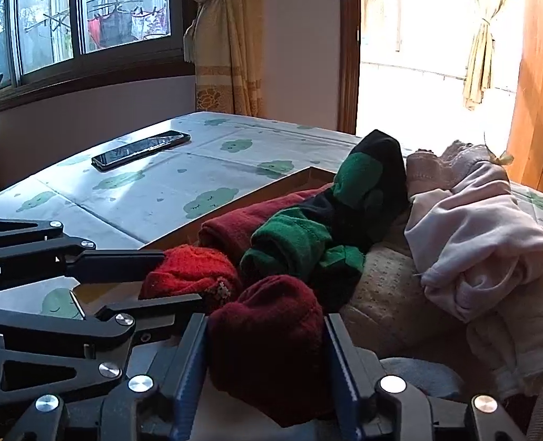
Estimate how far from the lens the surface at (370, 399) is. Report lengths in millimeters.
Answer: Around 67mm
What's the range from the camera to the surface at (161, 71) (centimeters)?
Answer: Around 107.0cm
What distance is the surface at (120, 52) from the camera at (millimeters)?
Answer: Around 1127mm
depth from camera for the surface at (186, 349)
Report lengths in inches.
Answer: Around 3.4in
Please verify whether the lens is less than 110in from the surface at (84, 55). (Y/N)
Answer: Y
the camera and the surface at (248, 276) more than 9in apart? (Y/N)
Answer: N
